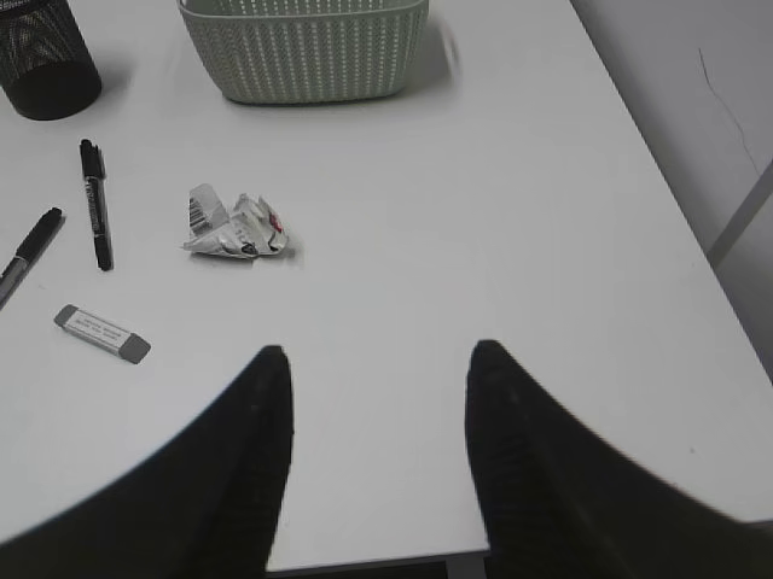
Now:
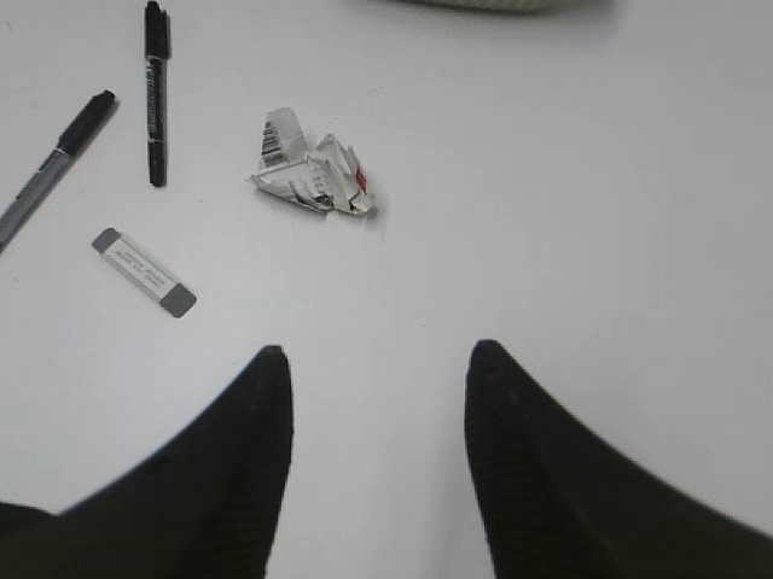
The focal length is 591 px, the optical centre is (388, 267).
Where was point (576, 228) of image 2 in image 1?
[458, 231]
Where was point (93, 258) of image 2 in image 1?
[56, 331]
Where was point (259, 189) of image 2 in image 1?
[192, 254]
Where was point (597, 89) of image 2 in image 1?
[451, 136]
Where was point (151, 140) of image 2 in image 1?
[96, 235]
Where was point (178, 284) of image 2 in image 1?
[132, 334]
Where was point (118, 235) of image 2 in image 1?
[76, 308]
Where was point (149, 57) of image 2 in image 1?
[87, 178]
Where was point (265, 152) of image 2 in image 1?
[192, 224]
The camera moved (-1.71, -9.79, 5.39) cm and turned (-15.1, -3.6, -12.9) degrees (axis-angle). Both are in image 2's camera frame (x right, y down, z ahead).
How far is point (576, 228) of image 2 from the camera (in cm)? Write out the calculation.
Match in image 1: (458, 231)
Lens distortion: small
Without the rotation = (458, 231) rotated by (15.1, 3.6, 12.9) degrees = (525, 91)
Parallax in y = 91 − 228 = -137 px
Pixels from centre = 91 − 267 = -176 px
Depth = (focal length × move down − pixels from centre × move ahead) / parallax = (591 × (-9.79) − (-176) × 5.39) / (-137) = (-5785.89 − (-948.64)) / (-137) = -4837.25 / (-137) = 35.3 cm
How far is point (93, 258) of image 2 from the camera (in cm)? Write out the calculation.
Match in image 1: (56, 331)
Lens distortion: small
Without the rotation = (56, 331) rotated by (15.1, 3.6, 12.9) degrees = (108, 105)
Parallax in y = 105 − 258 = -153 px
Pixels from centre = 105 − 267 = -162 px
Depth = (focal length × move down − pixels from centre × move ahead) / parallax = (591 × (-9.79) − (-162) × 5.39) / (-153) = (-5785.89 − (-873.18)) / (-153) = -4912.71 / (-153) = 32.1 cm
